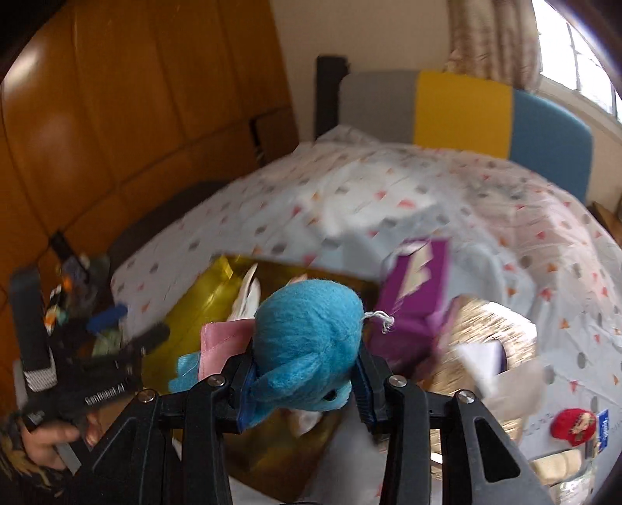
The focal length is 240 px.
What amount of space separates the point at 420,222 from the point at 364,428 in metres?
0.404

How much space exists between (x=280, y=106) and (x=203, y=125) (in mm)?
553

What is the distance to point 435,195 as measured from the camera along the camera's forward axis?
0.505 meters

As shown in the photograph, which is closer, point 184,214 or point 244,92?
point 184,214

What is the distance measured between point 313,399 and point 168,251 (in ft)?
1.966

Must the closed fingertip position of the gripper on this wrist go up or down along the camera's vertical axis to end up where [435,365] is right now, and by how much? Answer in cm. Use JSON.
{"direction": "down", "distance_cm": 4.3}

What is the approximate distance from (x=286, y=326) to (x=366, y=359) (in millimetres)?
35

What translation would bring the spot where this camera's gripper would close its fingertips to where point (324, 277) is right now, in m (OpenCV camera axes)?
(0.026, -0.029, 0.206)

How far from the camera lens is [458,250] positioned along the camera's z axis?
0.367 metres

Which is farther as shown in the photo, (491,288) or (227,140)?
(227,140)

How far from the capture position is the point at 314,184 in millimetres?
586

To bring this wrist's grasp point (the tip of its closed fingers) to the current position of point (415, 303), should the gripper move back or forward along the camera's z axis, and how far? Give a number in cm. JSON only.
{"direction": "forward", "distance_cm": 4.5}

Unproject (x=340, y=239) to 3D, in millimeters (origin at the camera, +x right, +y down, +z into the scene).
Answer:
(66, -59, 440)

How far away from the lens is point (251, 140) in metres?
1.189

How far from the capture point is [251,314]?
1.009ft

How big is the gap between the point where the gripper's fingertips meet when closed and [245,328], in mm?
39

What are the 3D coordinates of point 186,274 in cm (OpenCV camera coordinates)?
(-25.4, 0.7, 46.6)

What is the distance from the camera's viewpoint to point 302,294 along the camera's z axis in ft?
0.323

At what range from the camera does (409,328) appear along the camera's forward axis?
0.180 metres

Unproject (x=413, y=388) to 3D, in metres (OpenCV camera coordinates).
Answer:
(0.036, 0.039, 0.068)

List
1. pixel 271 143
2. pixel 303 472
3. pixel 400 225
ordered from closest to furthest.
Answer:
pixel 303 472
pixel 400 225
pixel 271 143

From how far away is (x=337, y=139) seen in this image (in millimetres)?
962

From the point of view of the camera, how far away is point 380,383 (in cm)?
7.3

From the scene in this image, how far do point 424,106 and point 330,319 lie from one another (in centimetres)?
96.5

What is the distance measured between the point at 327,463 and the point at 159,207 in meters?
1.009

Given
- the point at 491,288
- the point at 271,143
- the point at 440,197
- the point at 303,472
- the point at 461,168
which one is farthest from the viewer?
the point at 271,143

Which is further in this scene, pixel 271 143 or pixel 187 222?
pixel 271 143
